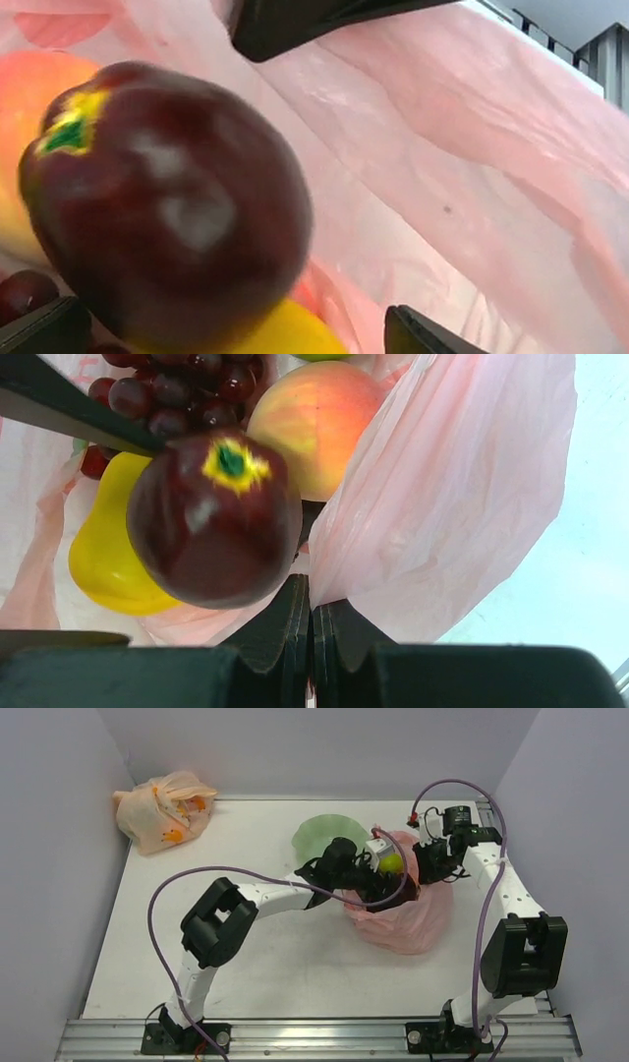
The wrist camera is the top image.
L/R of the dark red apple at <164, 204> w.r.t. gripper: Left
